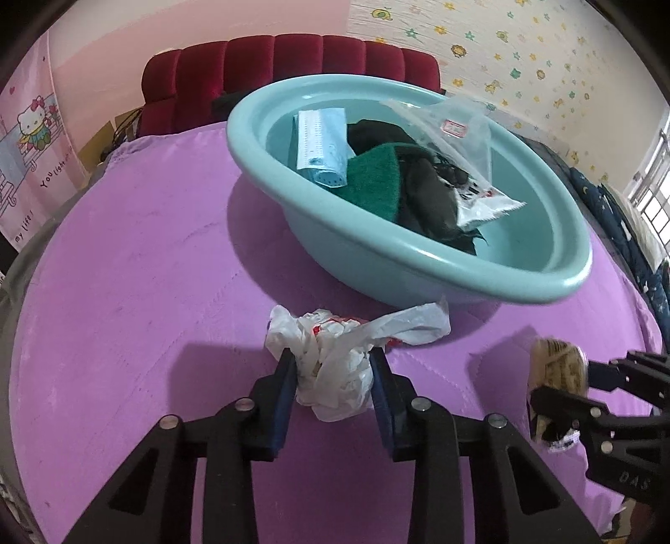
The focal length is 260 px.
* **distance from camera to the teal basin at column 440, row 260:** 73 mm
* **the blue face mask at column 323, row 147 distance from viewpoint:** 150 mm
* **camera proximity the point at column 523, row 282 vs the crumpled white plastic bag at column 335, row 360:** the point at column 523, row 282
